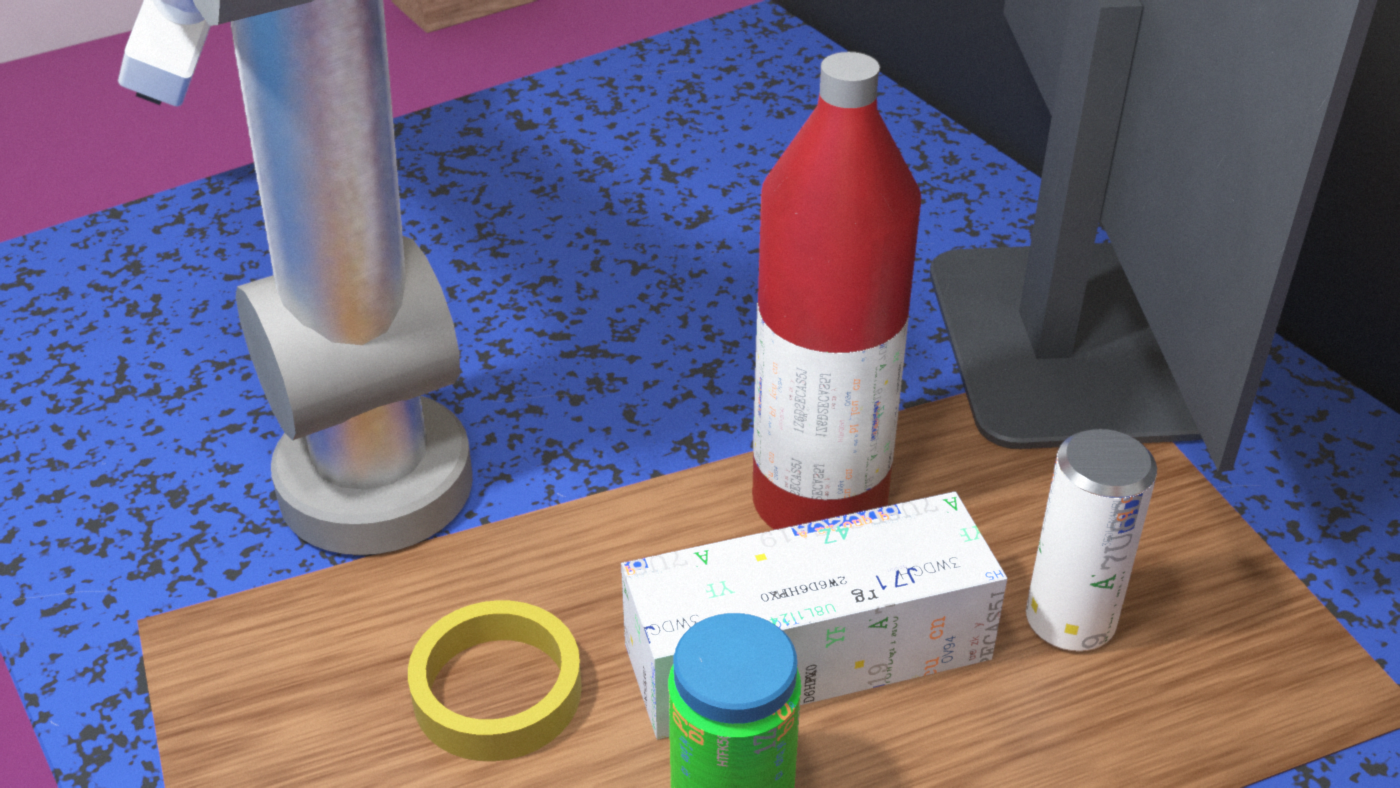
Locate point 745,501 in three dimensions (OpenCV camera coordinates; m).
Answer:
(0.029, 0.069, 1.009)

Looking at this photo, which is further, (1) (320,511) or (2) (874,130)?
(1) (320,511)

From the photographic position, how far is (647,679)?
2.816 feet

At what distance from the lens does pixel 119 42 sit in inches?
108.48

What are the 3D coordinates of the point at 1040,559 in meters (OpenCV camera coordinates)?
(0.194, 0.094, 0.892)

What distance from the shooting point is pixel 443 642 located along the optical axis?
2.941 ft

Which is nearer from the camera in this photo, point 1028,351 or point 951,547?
point 951,547

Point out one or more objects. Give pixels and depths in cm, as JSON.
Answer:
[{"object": "monitor", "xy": [1177, 205], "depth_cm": 88.9}, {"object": "bottle", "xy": [832, 306], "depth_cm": 85.7}]

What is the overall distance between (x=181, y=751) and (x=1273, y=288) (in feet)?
2.054

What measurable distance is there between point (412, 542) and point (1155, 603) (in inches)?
17.94

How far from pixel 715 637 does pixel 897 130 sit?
27.38 inches

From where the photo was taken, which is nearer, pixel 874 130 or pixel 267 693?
pixel 874 130

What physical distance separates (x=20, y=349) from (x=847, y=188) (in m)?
0.650

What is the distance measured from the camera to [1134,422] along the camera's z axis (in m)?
1.052

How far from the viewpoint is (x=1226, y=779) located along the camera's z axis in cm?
84.7

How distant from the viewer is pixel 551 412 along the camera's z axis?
1.077 meters

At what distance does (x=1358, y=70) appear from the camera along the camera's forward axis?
39.83 inches

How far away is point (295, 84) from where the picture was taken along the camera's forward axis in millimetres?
748
